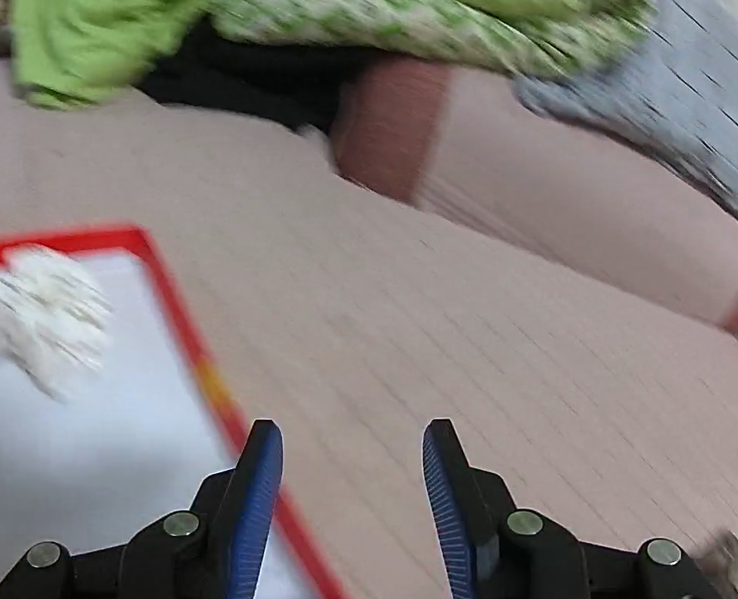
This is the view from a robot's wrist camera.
**Question:** What depth does the camera see the spot at x=480, y=266 at? (Unit: mm) Just the number.
**Answer:** 492

**Question:** Please tell me the depth of the spot at x=432, y=549 as seen from the camera. (Unit: mm) Just the number.
**Answer:** 230

**Question:** From this vantage point, how far off is the spot at x=647, y=409? (Unit: mm) Just the number.
**Answer:** 412

**Question:** I want to know how far the spot at x=193, y=408 is from the camera. (Unit: mm) Just the number.
**Answer:** 234

**Question:** Is the spot at x=339, y=65 at less than 300 millimeters from the camera? Answer yes or no.
**Answer:** no

**Question:** How far from the spot at x=193, y=408 is the spot at x=7, y=526? (Unit: mm) Just the number.
**Answer:** 119

